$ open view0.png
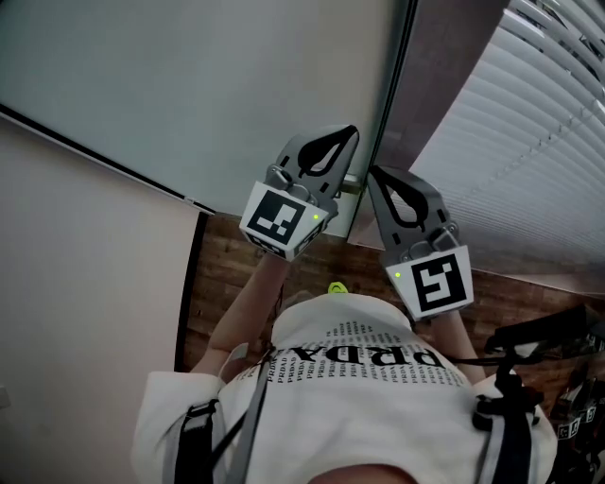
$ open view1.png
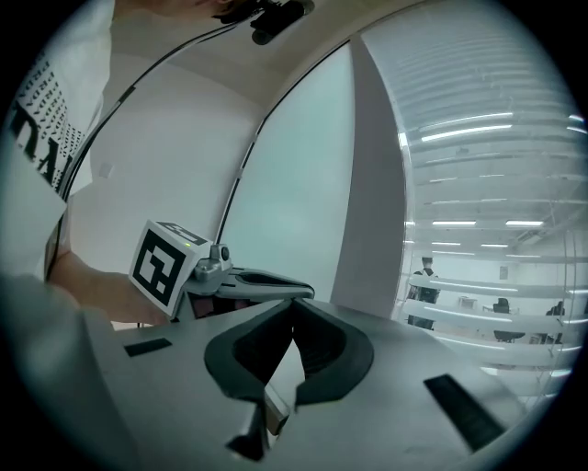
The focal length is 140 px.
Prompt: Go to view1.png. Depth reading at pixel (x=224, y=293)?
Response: 10.9 cm.

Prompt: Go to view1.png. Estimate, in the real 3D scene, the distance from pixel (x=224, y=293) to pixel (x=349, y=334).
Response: 10.4 cm.

